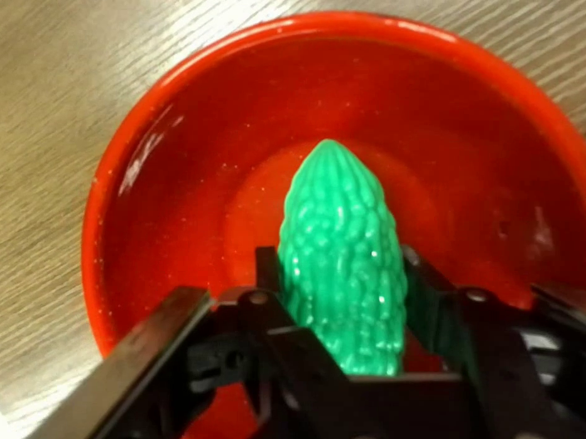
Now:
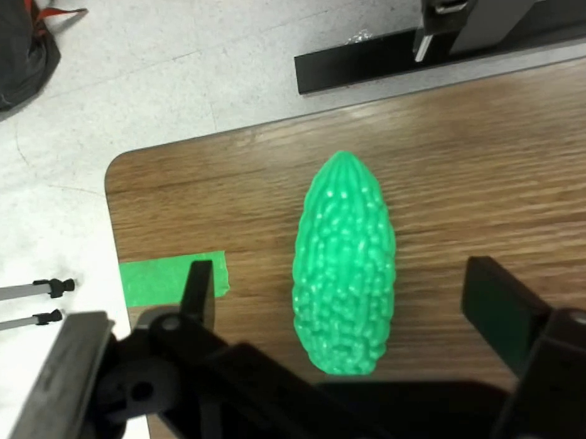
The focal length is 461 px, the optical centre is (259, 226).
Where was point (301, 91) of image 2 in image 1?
out of view
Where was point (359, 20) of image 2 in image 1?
out of view
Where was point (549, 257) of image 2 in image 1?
out of view
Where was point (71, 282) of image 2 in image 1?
hidden
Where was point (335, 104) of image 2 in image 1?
out of view
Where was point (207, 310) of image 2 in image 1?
on the gripper
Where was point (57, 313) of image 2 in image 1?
hidden
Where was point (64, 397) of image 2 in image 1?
on the gripper
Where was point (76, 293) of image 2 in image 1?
hidden
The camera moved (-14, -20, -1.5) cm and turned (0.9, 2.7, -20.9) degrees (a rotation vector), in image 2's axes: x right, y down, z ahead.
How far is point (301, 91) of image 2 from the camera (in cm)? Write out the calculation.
Match in image 1: out of view, so can't triangulate
Depth by eye ≈ 87.4 cm
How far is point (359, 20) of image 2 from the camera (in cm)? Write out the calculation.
Match in image 1: out of view, so can't triangulate
Depth by eye ≈ 85.4 cm
